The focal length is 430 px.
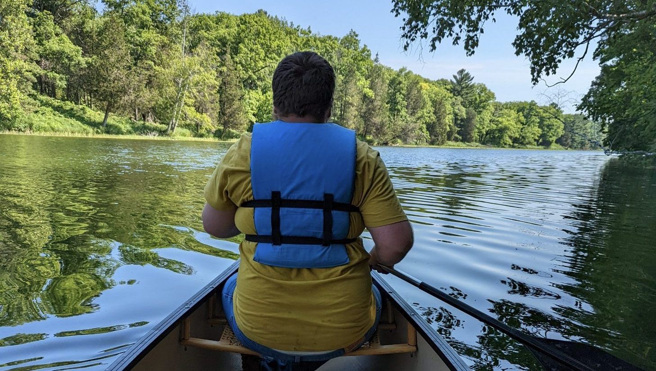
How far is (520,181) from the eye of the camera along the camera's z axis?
15312mm

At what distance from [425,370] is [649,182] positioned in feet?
58.2

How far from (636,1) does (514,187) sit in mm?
6115

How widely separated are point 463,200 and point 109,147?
1740 cm

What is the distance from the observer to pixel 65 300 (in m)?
3.52

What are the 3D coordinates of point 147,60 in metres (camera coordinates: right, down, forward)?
(-15.75, -10.85, 37.62)

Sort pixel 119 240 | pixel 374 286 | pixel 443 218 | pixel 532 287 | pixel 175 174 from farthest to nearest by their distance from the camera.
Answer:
pixel 175 174 > pixel 443 218 > pixel 119 240 > pixel 532 287 > pixel 374 286

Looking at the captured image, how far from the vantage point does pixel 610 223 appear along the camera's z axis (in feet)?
25.5

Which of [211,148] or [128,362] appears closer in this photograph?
[128,362]

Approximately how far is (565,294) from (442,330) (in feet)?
5.33

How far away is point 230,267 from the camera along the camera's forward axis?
289 centimetres

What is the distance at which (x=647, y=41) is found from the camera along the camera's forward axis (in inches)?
369

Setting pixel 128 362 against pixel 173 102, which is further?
pixel 173 102

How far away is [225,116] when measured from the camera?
4391 centimetres

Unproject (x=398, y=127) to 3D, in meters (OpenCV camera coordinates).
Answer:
(10.61, -8.77, 65.31)

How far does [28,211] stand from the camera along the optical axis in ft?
21.8

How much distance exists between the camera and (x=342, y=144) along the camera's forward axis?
1.49 m

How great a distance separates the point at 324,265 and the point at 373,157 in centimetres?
42

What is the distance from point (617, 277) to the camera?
4742 millimetres

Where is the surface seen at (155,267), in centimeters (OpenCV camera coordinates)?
(-179, 85, 446)

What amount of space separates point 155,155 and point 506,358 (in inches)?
701

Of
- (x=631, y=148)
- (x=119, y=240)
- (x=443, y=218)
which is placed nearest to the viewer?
(x=119, y=240)

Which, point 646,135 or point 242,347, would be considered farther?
point 646,135
